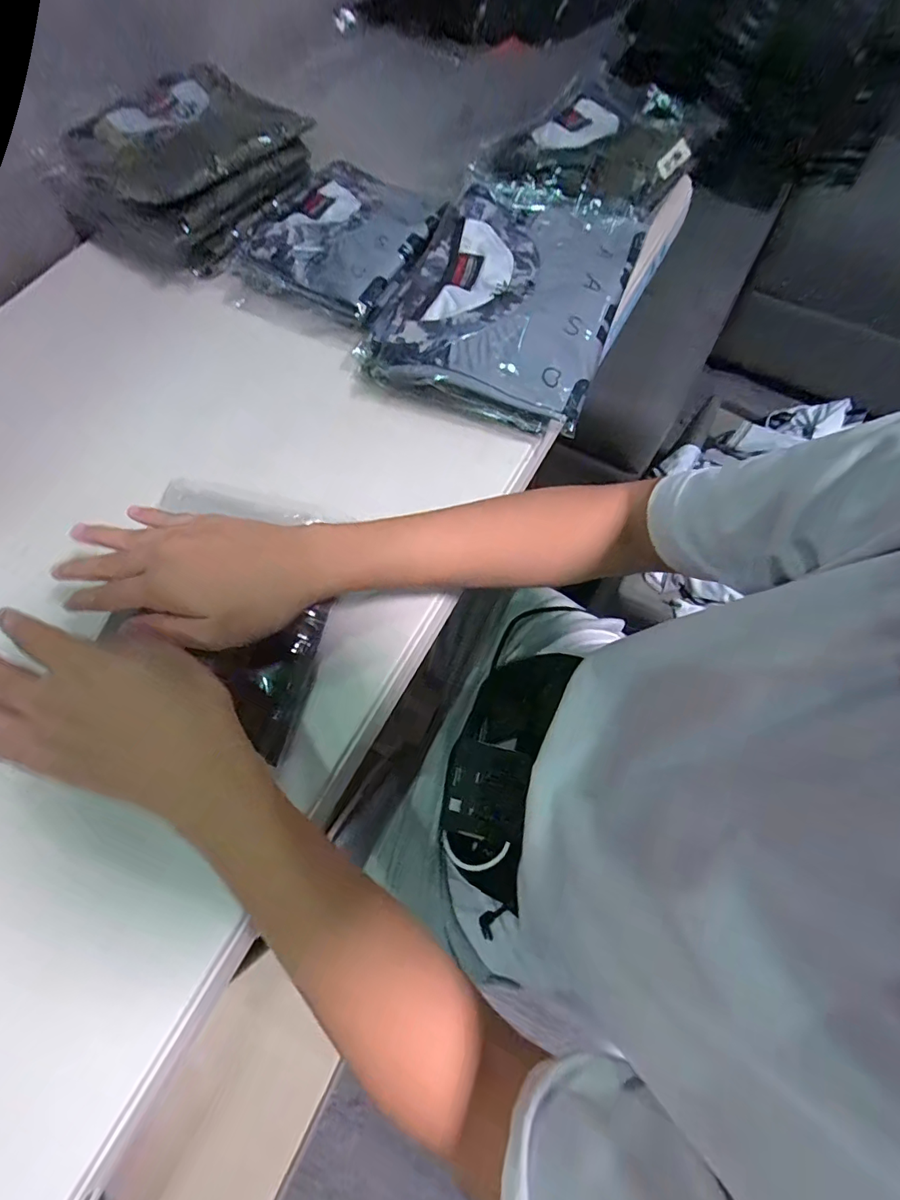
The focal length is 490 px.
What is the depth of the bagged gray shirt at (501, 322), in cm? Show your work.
Edge pixels: (560, 203), (481, 416)
True size: about 22.5 cm
Size in the image = sqrt((560 - 481)^2 + (416 - 203)^2) = 227 px
Depth = focal length * true size / size in the image = 490 * 22.5 / 227 = 48.6 cm
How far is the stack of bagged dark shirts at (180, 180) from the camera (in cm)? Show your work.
Edge pixels: (95, 243), (249, 91)
True size: about 23.5 cm
Size in the image = sqrt((249 - 95)^2 + (243 - 91)^2) = 216 px
Depth = focal length * true size / size in the image = 490 * 23.5 / 216 = 53.3 cm
